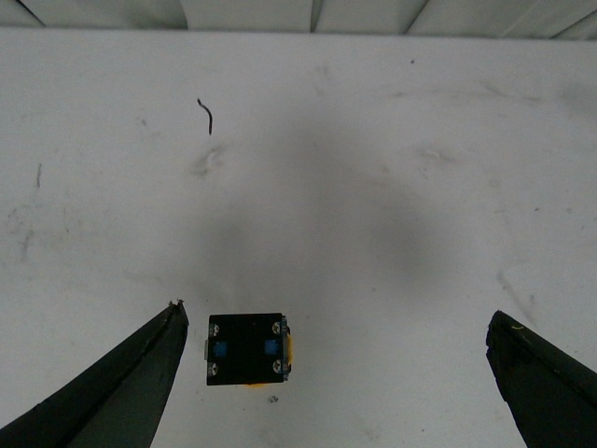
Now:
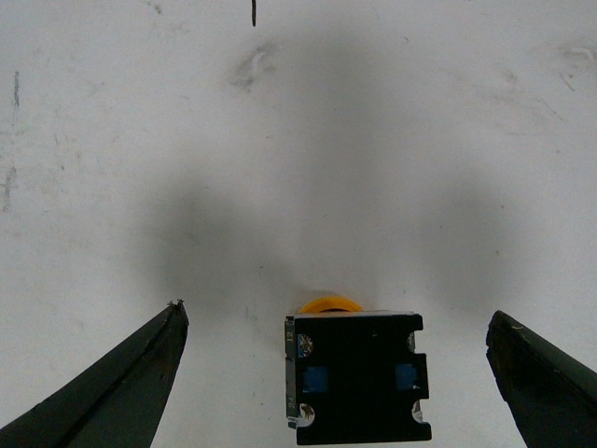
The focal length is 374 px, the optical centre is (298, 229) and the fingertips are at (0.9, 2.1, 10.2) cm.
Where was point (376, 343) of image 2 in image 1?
[254, 328]
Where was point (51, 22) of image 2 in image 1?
[67, 131]
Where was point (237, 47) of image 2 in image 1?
[197, 148]
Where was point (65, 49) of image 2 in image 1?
[76, 149]
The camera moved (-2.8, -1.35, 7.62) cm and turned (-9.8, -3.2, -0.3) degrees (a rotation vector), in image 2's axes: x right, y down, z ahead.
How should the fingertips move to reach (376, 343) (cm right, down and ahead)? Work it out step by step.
In image 1: (254, 328)
Lens distortion: small
Corrected for the turn = (254, 328) rotated by (9.8, 3.2, 0.3) degrees = (276, 261)
Disparity in x = 276 - 376 = -100 px
Pixels from centre = 276 - 298 = -22 px
Depth = (focal length · move right - pixels from centre · move ahead) / disparity = (374 · (-2.8) - (-22) · 7.62) / (-100) = (-1047.2 - (-167.64)) / (-100) = -879.56 / (-100) = 8.8 cm
Right of the camera = (x - centre x) · depth / focal length = (376 - 298) · 8.8 / 374 = 1.8 cm
Down from the camera = (y - centre y) · depth / focal length = (343 - 229) · 8.8 / 374 = 2.7 cm
Offset = (right, down, depth) - fingertips = (1.8, 2.7, 8.8) - (0.9, 2.1, 10.2) = (0.9, 0.6, -1.4) cm
Between the fingers? yes
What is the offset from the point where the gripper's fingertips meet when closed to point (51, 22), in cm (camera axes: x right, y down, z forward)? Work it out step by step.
In image 1: (67, 131)
Lens distortion: small
Corrected for the turn = (67, 131) rotated by (9.8, 3.2, 0.3) degrees = (83, 62)
Disparity in y = 62 - 22 = 40 px
Pixels from centre = 62 - 229 = -167 px
Depth = (focal length · move down - pixels from centre · move ahead) / disparity = (374 · (-1.35) - (-167) · 7.62) / 40 = (-504.9 - (-1272.54)) / 40 = 767.64 / 40 = 19.2 cm
Right of the camera ≈ -12.9 cm
Down from the camera ≈ -10.8 cm
Offset = (right, down, depth) - fingertips = (-12.9, -10.8, 19.2) - (0.9, 2.1, 10.2) = (-13.8, -12.9, 9.0) cm
Between the fingers? no
